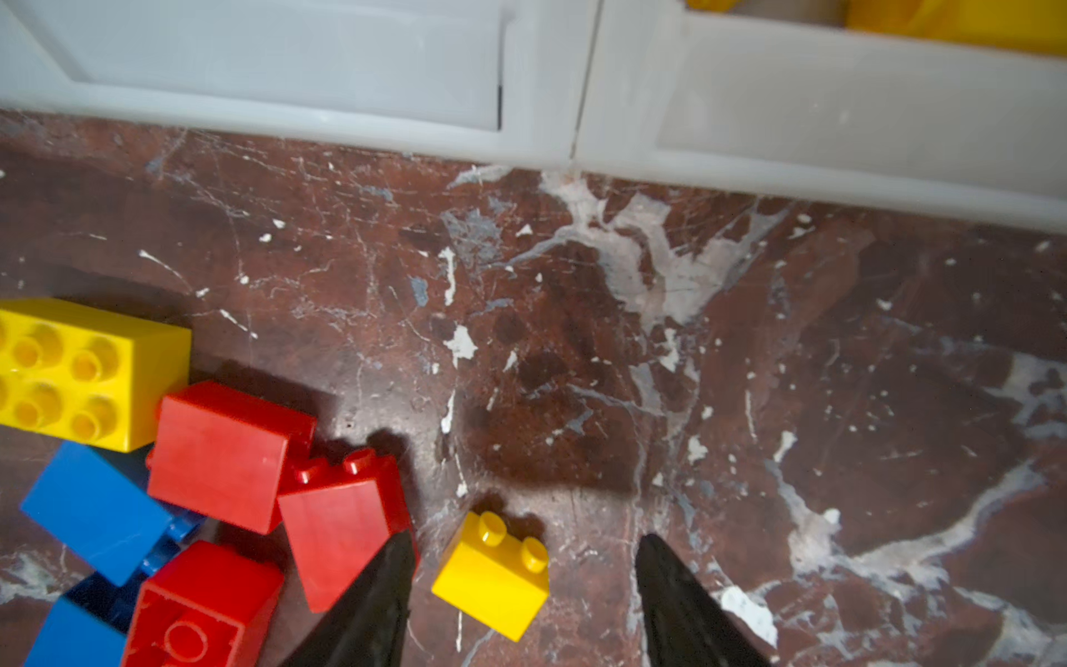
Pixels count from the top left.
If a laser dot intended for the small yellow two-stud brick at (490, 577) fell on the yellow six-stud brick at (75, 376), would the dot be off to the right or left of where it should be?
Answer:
left
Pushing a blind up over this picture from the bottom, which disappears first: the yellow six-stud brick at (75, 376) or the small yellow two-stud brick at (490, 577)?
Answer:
the small yellow two-stud brick
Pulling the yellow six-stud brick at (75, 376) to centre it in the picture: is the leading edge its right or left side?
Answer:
right
